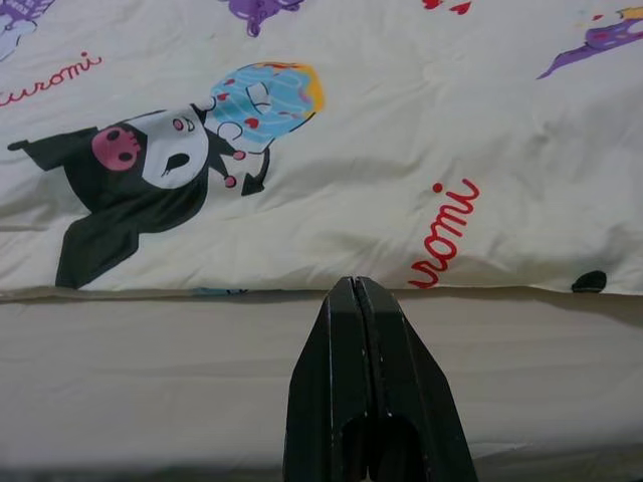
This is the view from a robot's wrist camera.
Q1. How far from the camera would you say the surface at (360, 172) is?
A) 463mm
B) 315mm
A1. B

Q2. How far from the camera would you say the surface at (592, 249) is?
A) 127mm
B) 250mm
C) 966mm
D) 492mm
A2. B

Q3. How far from the camera would you say the surface at (477, 319) is?
A) 278mm
B) 85mm
C) 153mm
A3. A

Q4. How far from the camera would you say the surface at (92, 79) is?
A) 646mm
B) 303mm
C) 443mm
A4. C

Q5. How far from the camera would you say the surface at (543, 396) is?
A) 554mm
B) 1210mm
C) 254mm
A5. C

